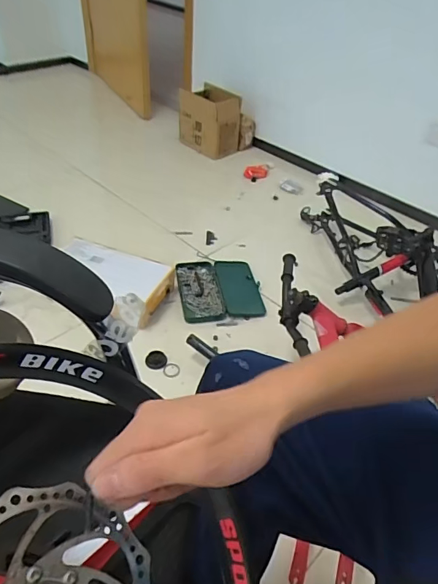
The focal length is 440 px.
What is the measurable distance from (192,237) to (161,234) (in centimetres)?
11.1

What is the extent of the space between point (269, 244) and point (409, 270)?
1.550ft

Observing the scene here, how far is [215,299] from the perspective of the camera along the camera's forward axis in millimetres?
1301

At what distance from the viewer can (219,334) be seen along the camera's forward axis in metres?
1.23

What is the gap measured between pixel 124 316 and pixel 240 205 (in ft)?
4.40

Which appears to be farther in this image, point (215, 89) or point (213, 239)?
point (215, 89)

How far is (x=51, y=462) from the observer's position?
17.71 inches

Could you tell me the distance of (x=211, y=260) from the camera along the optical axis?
145.0 cm

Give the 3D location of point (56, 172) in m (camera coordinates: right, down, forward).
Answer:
(-0.618, -0.455, 1.660)

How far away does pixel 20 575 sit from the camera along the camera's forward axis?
0.28 metres

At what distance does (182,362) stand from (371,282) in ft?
2.00

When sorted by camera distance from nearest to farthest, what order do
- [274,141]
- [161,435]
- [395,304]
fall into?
[161,435]
[395,304]
[274,141]

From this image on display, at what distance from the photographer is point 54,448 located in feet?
1.50

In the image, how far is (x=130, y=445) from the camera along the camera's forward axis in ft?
0.85

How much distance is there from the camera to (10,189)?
169.9 centimetres

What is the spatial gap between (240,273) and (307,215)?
0.42m

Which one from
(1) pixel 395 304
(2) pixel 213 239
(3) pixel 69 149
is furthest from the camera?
(3) pixel 69 149

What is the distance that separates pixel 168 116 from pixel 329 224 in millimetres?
1060

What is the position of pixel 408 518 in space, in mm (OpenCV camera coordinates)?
(175, 209, 405)

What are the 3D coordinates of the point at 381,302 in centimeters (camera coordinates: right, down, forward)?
(48.6, 3.0, 131.0)

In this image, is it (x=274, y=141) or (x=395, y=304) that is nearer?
(x=395, y=304)

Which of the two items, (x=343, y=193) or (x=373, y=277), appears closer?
(x=373, y=277)

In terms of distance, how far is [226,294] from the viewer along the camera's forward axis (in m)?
1.32
